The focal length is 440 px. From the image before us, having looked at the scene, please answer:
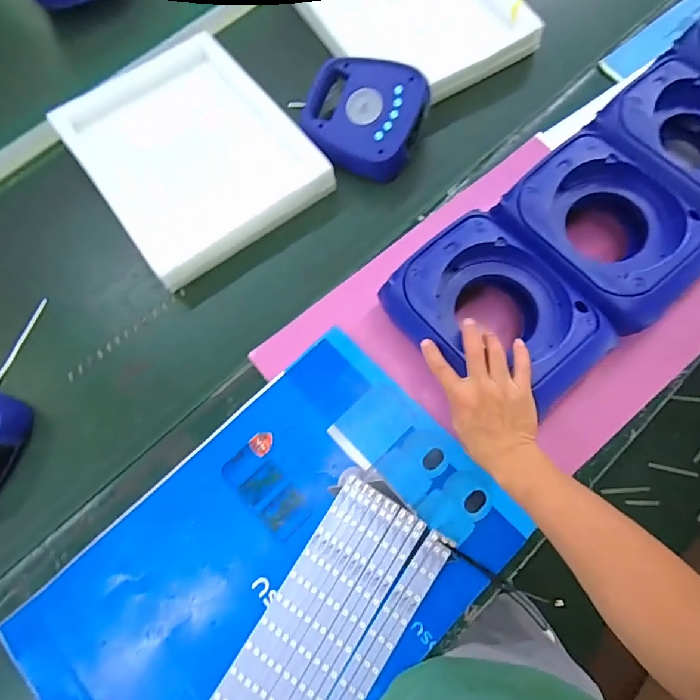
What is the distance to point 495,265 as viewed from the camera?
510mm

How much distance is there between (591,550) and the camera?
0.353 m

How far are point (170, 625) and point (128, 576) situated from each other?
2.81 inches

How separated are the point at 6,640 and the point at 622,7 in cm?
119.0

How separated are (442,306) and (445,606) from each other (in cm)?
33.1

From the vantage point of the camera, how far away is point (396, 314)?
515 millimetres

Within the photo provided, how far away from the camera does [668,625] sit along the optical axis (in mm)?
302

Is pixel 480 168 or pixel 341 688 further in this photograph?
pixel 480 168

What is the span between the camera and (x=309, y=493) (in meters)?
0.517

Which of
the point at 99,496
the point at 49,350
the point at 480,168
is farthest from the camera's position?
the point at 480,168

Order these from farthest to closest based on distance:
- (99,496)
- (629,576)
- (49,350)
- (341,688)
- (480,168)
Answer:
1. (480,168)
2. (49,350)
3. (99,496)
4. (341,688)
5. (629,576)

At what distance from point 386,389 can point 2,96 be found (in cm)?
105.7

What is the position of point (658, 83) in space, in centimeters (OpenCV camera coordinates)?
(37.7, -32.5, 54.2)

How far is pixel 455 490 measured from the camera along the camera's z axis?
0.510 metres

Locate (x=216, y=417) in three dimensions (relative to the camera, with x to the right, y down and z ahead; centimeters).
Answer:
(-16.5, 8.4, 54.0)

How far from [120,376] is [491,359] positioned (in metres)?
0.462

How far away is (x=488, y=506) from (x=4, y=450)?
576 millimetres

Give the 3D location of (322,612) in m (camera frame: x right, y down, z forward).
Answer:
(-0.030, 0.287, 0.471)

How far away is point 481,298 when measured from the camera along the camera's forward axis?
1.843ft

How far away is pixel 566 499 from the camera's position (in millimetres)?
373

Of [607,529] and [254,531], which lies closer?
[607,529]

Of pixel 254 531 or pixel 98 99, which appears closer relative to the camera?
pixel 254 531

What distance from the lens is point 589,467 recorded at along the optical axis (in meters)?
0.508
